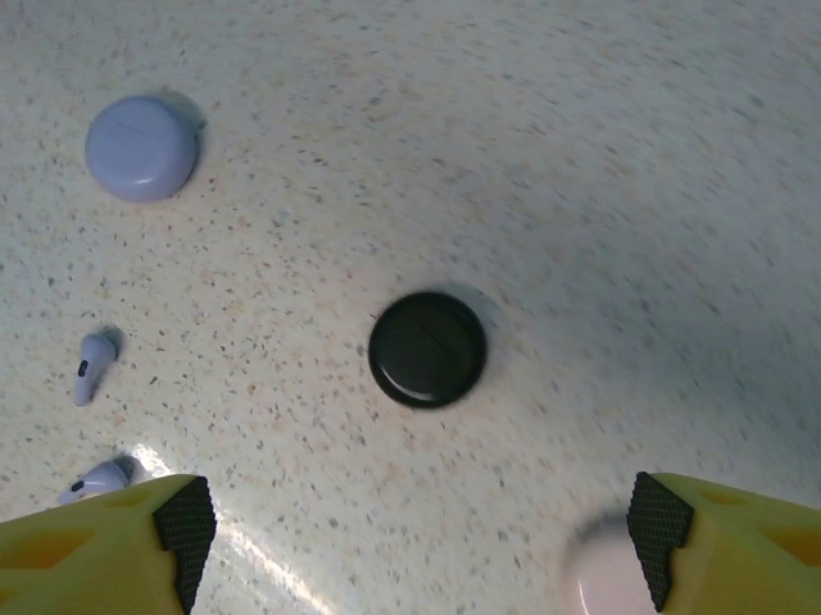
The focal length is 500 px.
[request] Is the breadth of the lilac charging case near column 141, row 144 smaller than 0.87 inches?
[reply] Nope.
